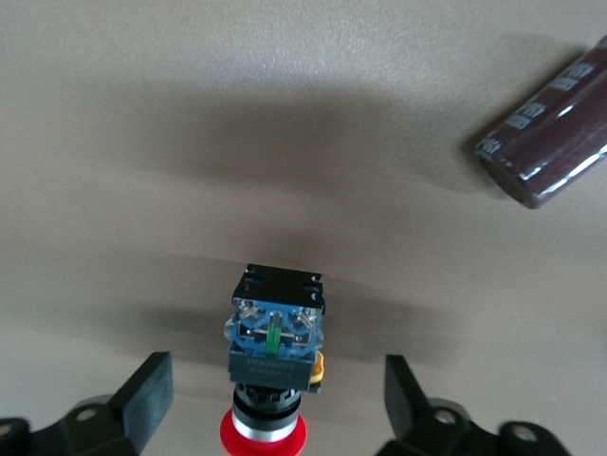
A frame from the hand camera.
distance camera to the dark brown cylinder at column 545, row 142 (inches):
4.4
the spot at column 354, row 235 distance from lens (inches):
6.0
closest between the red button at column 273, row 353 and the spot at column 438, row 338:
red button at column 273, row 353
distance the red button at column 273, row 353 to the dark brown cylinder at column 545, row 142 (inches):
4.5
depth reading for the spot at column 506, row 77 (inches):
5.1
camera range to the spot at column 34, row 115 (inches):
5.5
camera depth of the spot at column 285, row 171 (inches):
5.6
